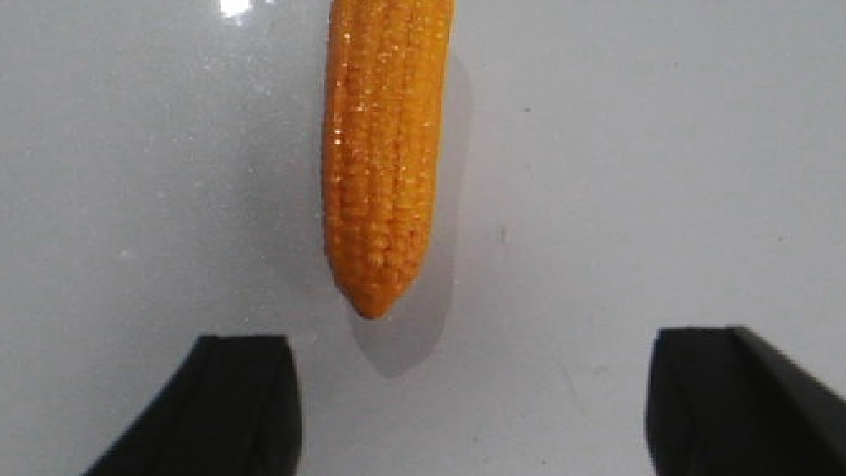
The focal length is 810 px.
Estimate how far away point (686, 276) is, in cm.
31.4
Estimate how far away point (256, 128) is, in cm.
32.0
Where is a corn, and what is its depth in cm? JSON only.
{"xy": [390, 9], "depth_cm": 29.3}
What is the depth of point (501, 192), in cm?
31.9
